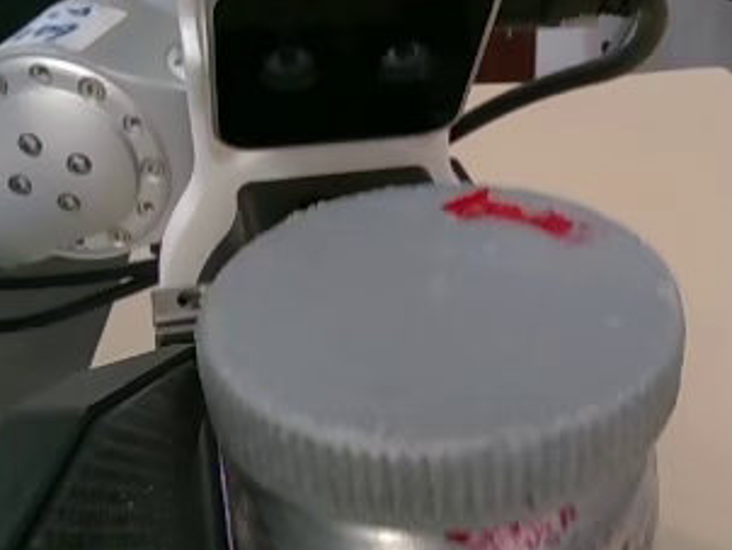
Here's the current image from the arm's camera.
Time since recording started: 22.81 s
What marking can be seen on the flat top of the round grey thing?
A red arrow-like mark

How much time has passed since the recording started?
22.81 s

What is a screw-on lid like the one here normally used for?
Closing and sealing a container

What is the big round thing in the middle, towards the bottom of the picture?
It is a grey lid on top of a jar or similar container.

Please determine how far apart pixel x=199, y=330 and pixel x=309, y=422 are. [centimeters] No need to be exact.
About 2 centimetres.

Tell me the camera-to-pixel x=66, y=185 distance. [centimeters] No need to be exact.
About 24 centimetres.

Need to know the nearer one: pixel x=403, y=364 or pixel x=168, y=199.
Pixel x=403, y=364.

